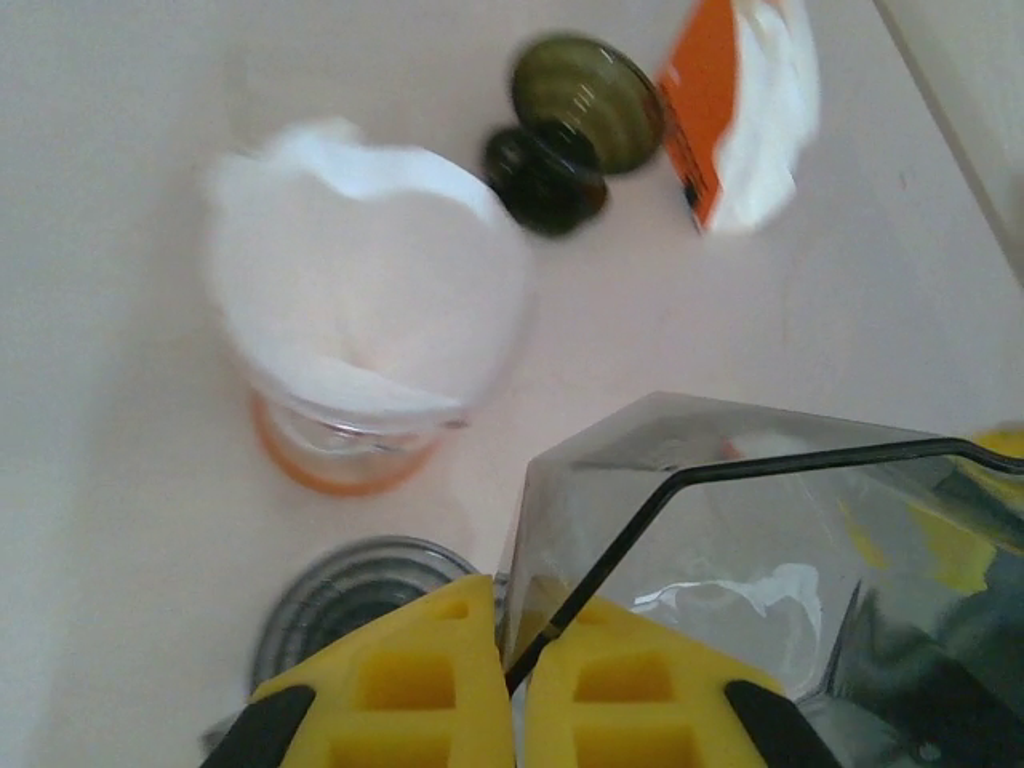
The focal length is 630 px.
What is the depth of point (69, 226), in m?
0.339
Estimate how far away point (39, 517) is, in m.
0.296
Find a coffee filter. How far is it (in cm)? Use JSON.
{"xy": [376, 304], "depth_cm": 19.8}
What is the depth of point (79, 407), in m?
0.315
